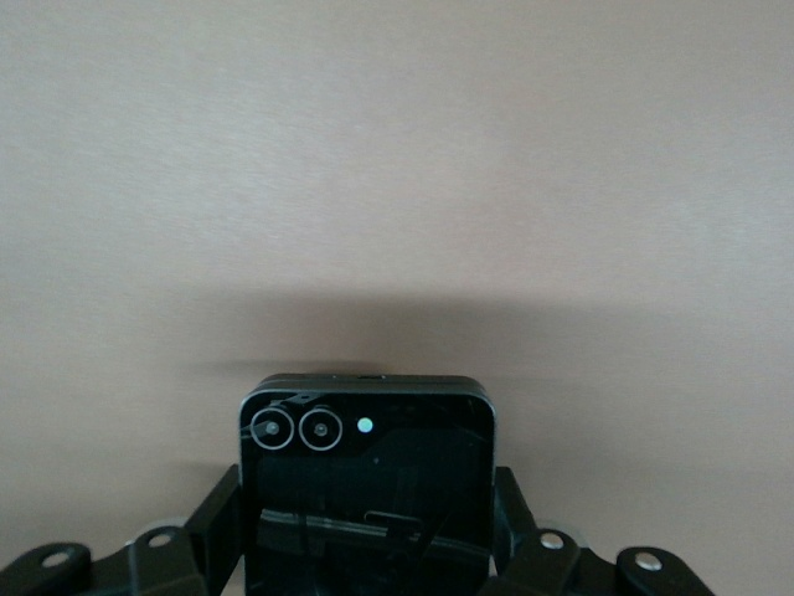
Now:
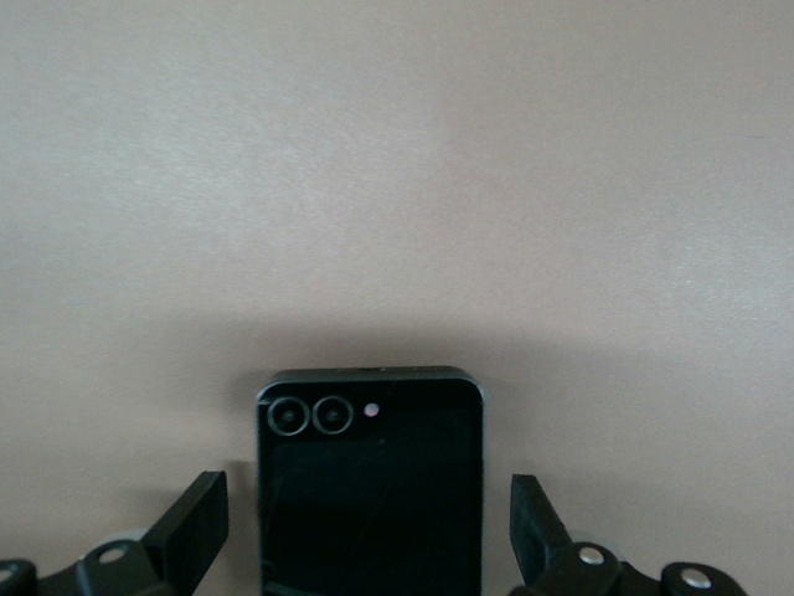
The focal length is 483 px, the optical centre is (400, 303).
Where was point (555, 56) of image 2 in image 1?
[602, 60]
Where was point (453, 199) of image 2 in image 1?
[515, 206]
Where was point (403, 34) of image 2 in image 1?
[458, 53]
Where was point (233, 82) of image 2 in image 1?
[305, 115]
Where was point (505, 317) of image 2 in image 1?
[569, 310]
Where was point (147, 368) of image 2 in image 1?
[249, 384]
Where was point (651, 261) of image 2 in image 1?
[703, 246]
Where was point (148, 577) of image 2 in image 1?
on the gripper
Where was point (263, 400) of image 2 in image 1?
moved
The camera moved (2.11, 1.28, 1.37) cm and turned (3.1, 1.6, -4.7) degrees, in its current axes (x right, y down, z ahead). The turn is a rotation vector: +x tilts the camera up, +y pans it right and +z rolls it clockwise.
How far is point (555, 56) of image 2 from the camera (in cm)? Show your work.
Same point in image 1: (602, 60)
Lens distortion: small
Without the rotation = (602, 60) rotated by (-3.1, -1.6, 4.7) degrees = (599, 110)
Disparity in y = 110 - 56 = 54 px
Pixels from centre = 110 - 303 = -193 px
Depth = (focal length × move down - pixels from centre × move ahead) / disparity = (483 × 1.28 - (-193) × 1.37) / 54 = (618.24 - (-264.41)) / 54 = 882.65 / 54 = 16.3 cm
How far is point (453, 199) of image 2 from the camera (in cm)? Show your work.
Same point in image 1: (515, 206)
Lens distortion: small
Without the rotation = (515, 206) rotated by (-3.1, -1.6, 4.7) degrees = (506, 242)
Disparity in x = 506 - 453 = 53 px
Pixels from centre = 506 - 400 = 106 px
Depth = (focal length × move right - pixels from centre × move ahead) / disparity = (483 × 2.11 - 106 × 1.37) / 53 = (1019.13 - 145.22) / 53 = 873.91 / 53 = 16.5 cm
